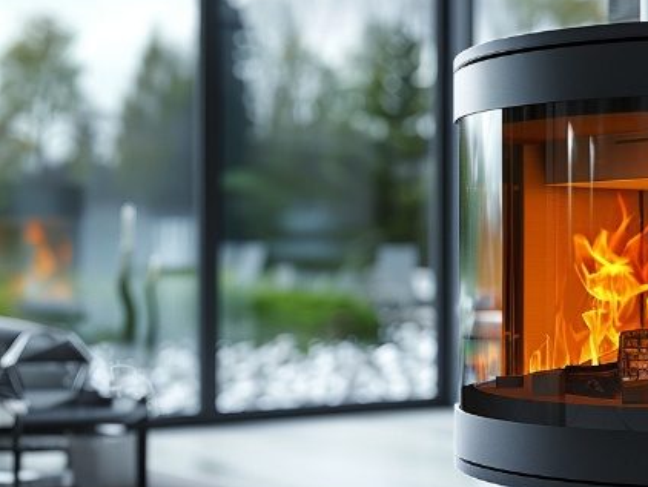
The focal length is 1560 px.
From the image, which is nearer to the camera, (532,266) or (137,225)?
(532,266)

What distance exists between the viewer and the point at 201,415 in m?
6.03

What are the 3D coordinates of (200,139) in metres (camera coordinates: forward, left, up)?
(6.01, 0.47, 0.40)

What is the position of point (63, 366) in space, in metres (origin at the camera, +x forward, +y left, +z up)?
(3.96, 0.66, -0.31)

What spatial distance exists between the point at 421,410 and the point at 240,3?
186cm

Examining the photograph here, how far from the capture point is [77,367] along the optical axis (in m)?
3.98

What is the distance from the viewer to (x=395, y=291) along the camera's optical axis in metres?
6.49

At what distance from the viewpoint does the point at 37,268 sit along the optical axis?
564 centimetres

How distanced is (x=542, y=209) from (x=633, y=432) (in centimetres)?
36

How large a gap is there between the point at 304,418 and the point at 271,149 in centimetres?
108

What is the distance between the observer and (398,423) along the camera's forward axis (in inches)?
244

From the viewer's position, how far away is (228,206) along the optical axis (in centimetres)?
610

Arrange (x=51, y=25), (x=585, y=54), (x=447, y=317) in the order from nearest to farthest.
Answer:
(x=585, y=54) < (x=51, y=25) < (x=447, y=317)

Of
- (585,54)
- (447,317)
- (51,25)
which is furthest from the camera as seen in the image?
(447,317)

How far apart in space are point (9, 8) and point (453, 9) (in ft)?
6.53

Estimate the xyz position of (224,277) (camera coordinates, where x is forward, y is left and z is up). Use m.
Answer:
(6.08, 0.38, -0.13)

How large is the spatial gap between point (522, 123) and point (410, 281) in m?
4.27

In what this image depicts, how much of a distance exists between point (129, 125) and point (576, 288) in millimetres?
3801

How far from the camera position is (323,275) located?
6.26 meters

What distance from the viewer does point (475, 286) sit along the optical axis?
240 centimetres

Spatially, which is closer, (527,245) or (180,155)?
(527,245)

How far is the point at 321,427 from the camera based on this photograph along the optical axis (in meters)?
6.04

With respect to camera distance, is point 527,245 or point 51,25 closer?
point 527,245
